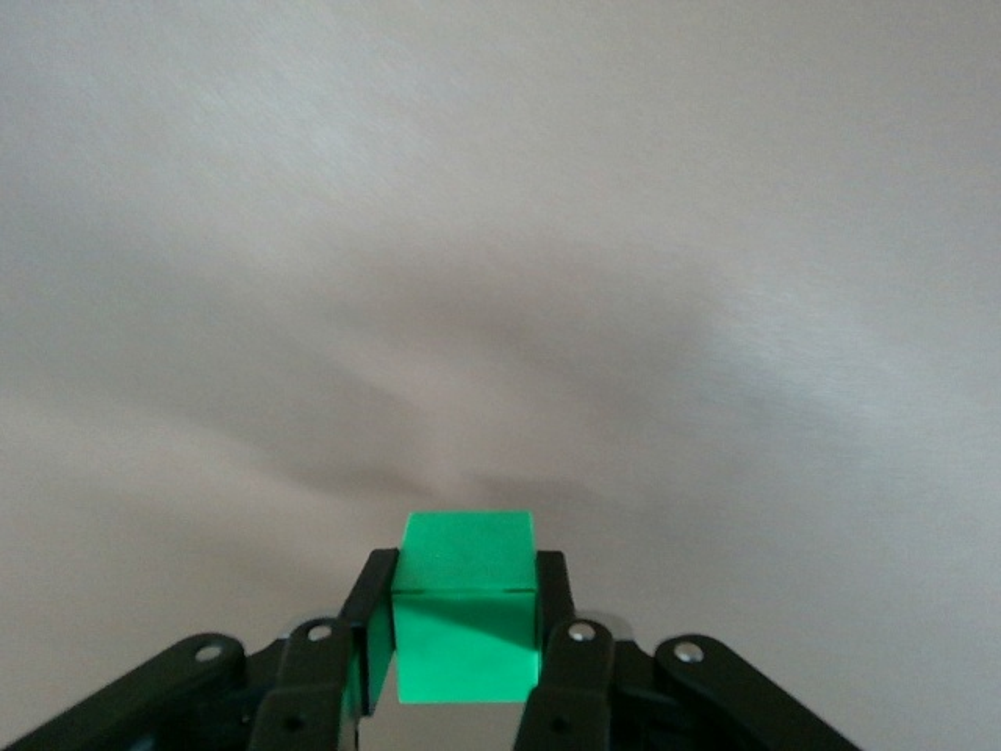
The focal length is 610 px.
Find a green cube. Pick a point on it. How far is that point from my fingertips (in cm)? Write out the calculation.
Where the fingertips would meet: pixel (466, 611), depth ≈ 16.4 cm
Green cube: pixel (463, 603), depth ≈ 13.6 cm
Ahead = object depth − fingertip depth = 13.6 − 16.4 = -2.8 cm
Right of the fingertips ≈ 0.1 cm
Down from the fingertips ≈ -1.3 cm
Total distance = √(ahead² + right² + down²) = √((-2.8)² + 0.1² + (-1.3)²) = 3.1 cm
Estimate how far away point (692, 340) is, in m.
0.223
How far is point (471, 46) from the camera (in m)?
0.191
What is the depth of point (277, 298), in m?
0.210
